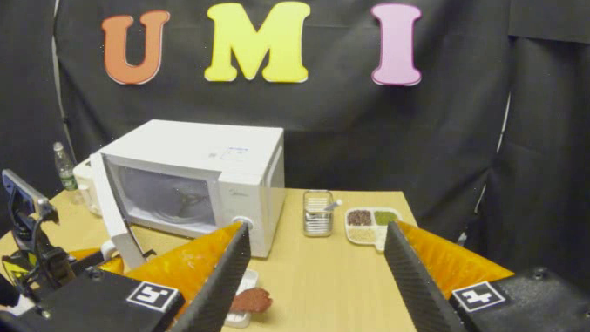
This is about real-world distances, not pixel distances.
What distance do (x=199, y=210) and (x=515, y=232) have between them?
1.075m

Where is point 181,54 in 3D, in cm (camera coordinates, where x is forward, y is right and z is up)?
(85.7, -41.5, 43.2)

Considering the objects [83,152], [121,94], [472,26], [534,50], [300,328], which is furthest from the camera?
[83,152]

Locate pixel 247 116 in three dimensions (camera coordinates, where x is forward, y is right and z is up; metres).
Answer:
(0.955, -0.167, 0.195)

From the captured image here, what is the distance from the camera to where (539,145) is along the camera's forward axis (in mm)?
654

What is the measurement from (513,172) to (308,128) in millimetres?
794

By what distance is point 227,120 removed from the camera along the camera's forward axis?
3.175 feet

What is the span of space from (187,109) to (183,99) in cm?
4.4

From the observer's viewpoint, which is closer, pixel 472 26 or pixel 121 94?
pixel 472 26

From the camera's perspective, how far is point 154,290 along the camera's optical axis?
78 mm

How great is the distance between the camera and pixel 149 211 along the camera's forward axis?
0.692 metres

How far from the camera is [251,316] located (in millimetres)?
471

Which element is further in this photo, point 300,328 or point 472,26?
point 472,26

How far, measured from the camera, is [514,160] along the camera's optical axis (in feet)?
2.565

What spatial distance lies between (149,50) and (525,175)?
145.9 centimetres

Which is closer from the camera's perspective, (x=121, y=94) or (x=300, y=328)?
(x=300, y=328)

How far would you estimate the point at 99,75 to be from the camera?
0.877 metres

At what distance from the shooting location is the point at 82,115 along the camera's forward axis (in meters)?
0.954

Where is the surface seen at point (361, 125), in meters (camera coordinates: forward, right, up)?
(0.921, 0.227, 0.156)

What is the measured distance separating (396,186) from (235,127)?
63.7cm

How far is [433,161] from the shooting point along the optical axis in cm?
94.0

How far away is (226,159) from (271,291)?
33.6 cm

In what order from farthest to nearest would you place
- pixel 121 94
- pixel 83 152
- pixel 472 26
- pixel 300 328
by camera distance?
1. pixel 83 152
2. pixel 121 94
3. pixel 472 26
4. pixel 300 328
